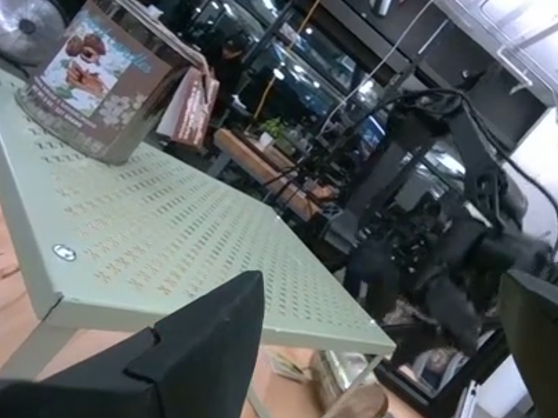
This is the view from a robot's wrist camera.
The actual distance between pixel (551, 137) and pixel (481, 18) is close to 4.2ft.
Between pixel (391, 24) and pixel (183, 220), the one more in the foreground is pixel (183, 220).
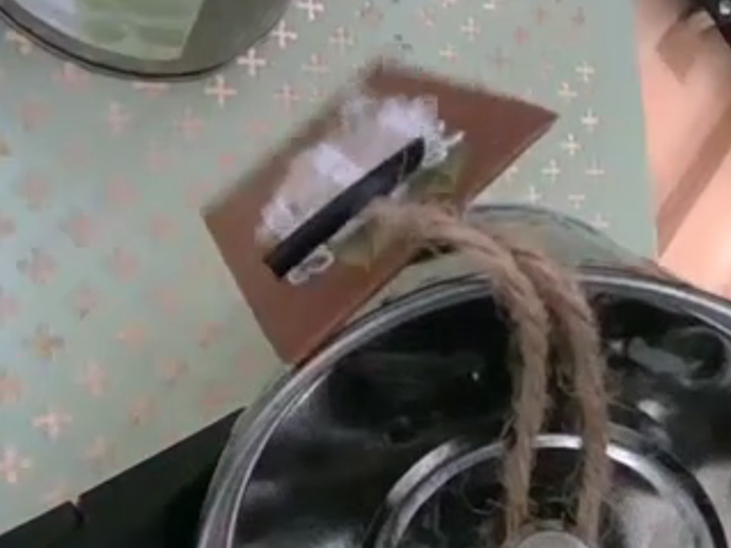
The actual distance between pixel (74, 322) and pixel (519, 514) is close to 0.4ft.
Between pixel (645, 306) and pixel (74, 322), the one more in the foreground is pixel (645, 306).
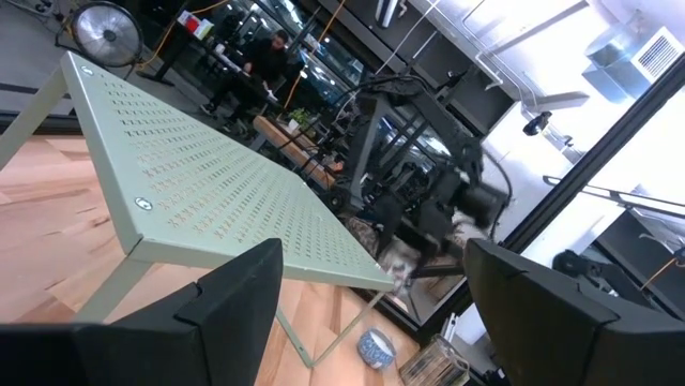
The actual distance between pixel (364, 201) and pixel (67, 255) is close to 1.5ft.
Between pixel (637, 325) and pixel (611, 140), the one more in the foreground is pixel (637, 325).
